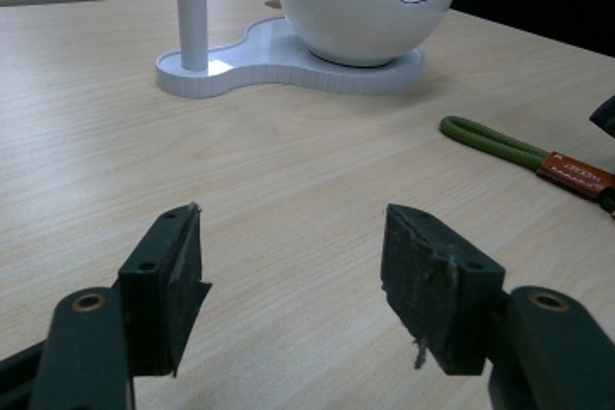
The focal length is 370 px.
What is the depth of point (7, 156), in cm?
19.7
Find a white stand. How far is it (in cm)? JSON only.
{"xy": [269, 57], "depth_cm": 30.2}
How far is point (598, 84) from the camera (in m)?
0.361
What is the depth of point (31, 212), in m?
0.168
